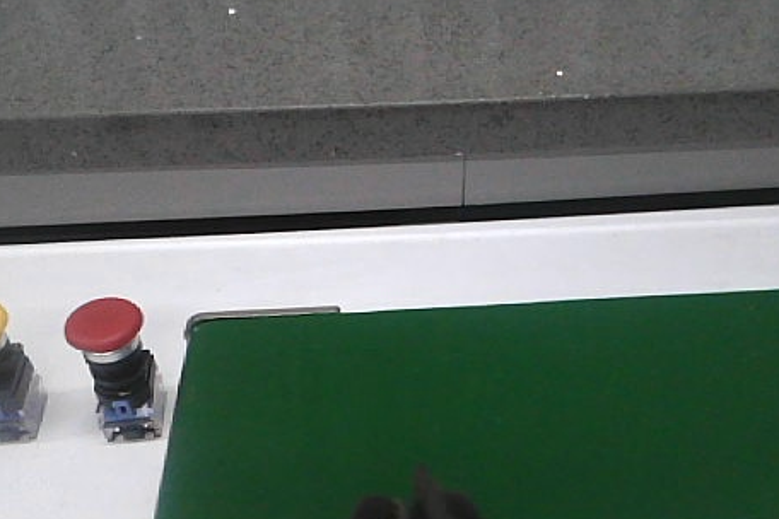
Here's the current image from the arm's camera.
Does the red button measure wider than 0.6 inches? Answer yes or no.
Yes.
State which way the red button must move sideways for it to be horizontally centred in the photo.
Right.
